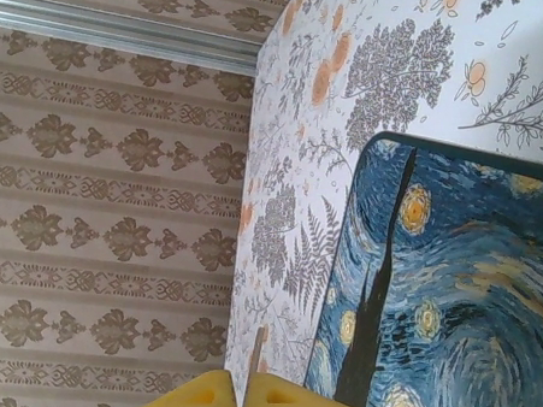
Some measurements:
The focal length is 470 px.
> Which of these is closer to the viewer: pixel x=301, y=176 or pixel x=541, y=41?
Pixel x=541, y=41
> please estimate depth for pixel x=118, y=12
71.1 centimetres
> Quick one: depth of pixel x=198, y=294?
73.3 centimetres
